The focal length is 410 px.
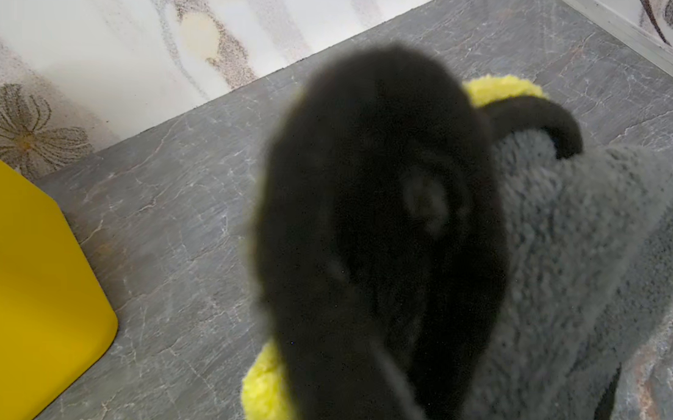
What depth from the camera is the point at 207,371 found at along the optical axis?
0.281 meters

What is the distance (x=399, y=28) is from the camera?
0.435m

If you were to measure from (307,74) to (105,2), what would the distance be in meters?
0.182

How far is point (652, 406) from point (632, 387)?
0.033 feet

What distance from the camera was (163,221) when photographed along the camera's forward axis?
0.388 metres

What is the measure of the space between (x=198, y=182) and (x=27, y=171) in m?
0.233

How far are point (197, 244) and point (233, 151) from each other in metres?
0.096

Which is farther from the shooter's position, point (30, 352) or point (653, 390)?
point (30, 352)

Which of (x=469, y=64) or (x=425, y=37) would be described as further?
(x=425, y=37)

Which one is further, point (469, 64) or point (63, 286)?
point (469, 64)

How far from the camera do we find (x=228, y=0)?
43.2cm

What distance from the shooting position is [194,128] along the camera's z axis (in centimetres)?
46.4

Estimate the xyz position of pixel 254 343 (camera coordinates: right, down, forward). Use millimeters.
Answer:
(-45, 75, 277)

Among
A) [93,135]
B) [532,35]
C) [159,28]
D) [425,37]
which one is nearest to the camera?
[532,35]

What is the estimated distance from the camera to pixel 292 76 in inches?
18.14

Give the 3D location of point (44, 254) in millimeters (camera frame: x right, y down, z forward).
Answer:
(-178, 25, 323)

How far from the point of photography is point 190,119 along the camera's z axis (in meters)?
0.479

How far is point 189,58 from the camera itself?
46.5 cm

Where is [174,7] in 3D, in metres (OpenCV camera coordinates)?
(-0.147, -0.182, 0.434)

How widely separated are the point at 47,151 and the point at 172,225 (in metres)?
0.220

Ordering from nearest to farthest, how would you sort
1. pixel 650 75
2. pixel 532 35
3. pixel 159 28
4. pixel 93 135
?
1. pixel 650 75
2. pixel 532 35
3. pixel 159 28
4. pixel 93 135

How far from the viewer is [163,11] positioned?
436 millimetres

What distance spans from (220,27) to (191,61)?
0.047 meters
